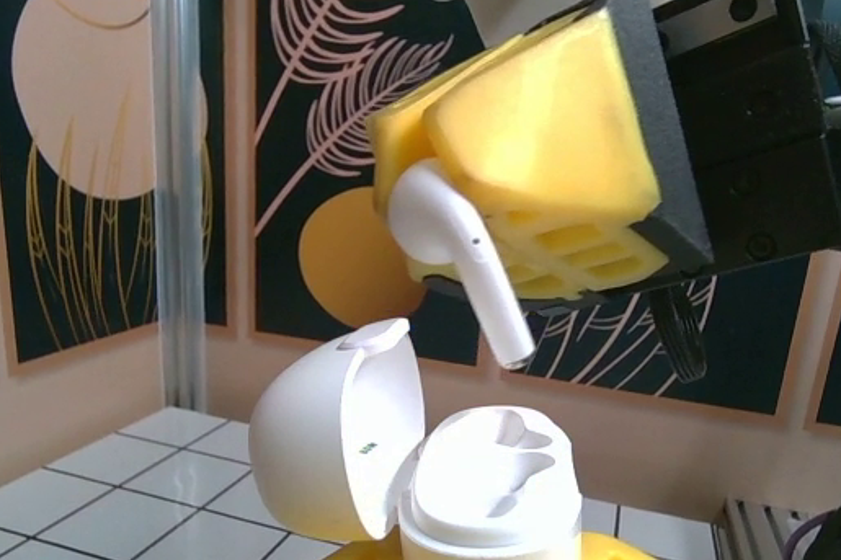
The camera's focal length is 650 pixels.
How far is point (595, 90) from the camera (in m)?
0.098
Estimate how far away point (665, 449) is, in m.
0.768
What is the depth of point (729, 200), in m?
0.148
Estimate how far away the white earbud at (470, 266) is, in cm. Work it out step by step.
True span ≈ 3.0 cm
Edge pixels: (398, 182), (533, 339)
Apparent span = sqrt((533 - 398)^2 + (339 - 182)^2) = 207 px
Depth = focal length * true span / apparent span = 650 * 3.0 / 207 = 9.4 cm
